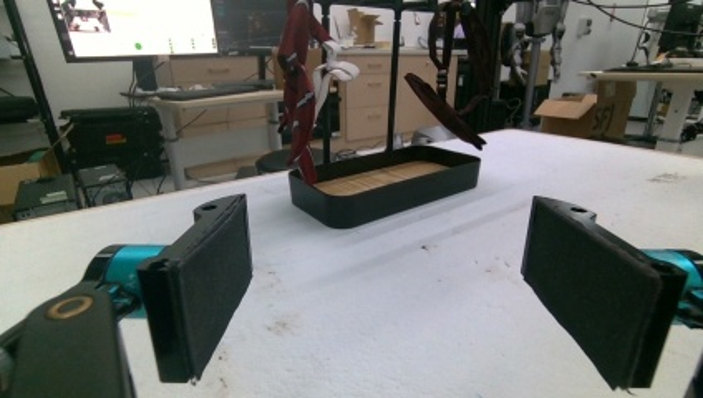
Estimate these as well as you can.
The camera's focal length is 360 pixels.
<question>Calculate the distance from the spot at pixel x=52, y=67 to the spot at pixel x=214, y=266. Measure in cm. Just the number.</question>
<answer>320</answer>
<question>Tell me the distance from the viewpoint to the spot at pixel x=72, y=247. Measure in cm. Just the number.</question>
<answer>28</answer>
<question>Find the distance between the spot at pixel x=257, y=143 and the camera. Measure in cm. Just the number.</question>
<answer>209</answer>
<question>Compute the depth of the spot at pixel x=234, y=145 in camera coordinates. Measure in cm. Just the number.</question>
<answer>199</answer>
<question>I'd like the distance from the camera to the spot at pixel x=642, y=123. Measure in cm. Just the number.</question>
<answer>340</answer>
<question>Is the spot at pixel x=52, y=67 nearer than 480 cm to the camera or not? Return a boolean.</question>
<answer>True</answer>
